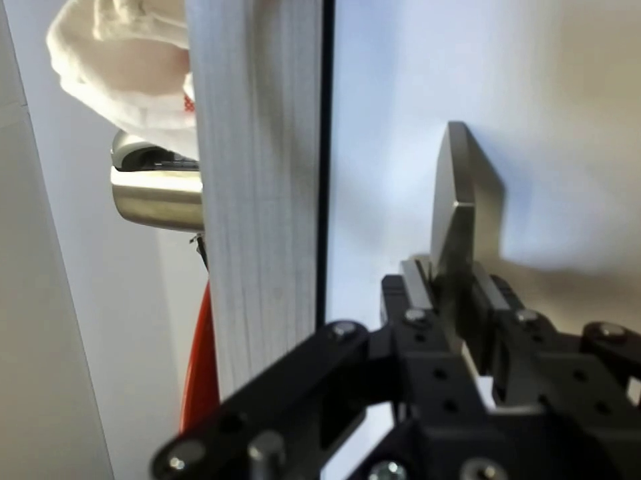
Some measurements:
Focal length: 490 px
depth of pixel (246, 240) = 16.5 cm
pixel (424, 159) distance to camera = 14.9 cm
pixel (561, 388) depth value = 9.3 cm
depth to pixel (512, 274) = 16.3 cm
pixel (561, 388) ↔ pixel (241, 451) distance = 6.1 cm
